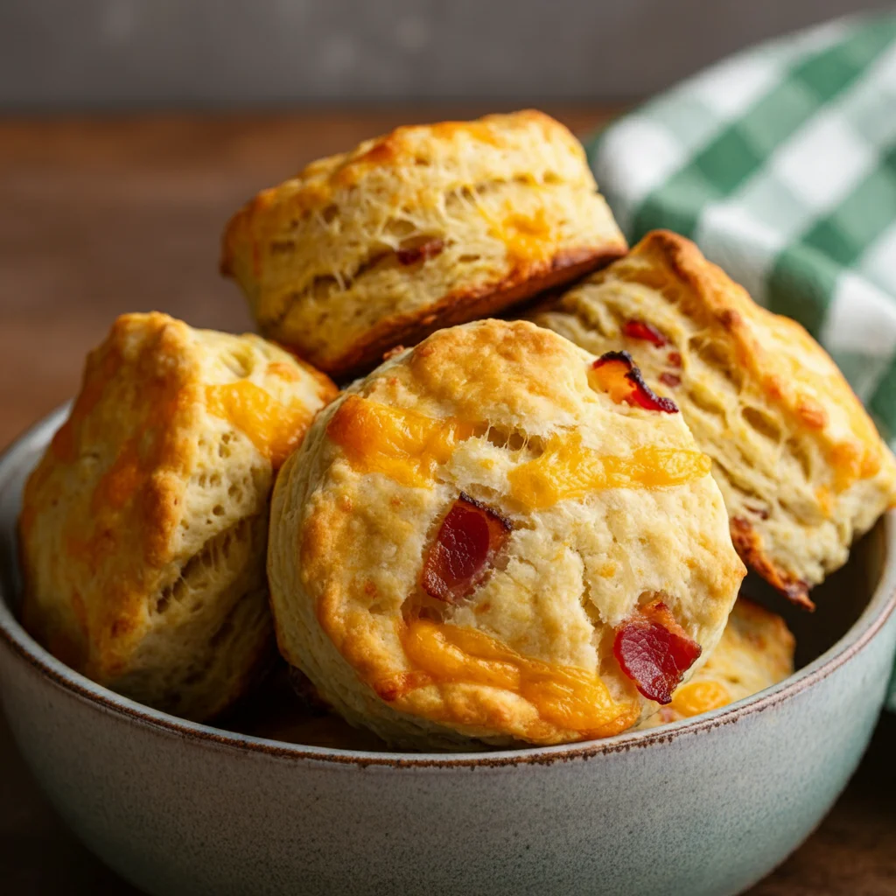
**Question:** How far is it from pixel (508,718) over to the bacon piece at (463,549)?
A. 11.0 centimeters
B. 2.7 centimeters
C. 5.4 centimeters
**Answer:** B. 2.7 centimeters

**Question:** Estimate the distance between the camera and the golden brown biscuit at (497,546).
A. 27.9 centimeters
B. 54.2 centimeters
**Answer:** A. 27.9 centimeters

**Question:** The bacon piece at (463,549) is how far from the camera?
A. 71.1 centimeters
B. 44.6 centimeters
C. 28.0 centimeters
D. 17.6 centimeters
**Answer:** C. 28.0 centimeters

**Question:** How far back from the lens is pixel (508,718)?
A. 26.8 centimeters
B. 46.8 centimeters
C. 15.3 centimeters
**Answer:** A. 26.8 centimeters

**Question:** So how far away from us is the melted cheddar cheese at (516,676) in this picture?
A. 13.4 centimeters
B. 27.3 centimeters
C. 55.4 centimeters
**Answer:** B. 27.3 centimeters

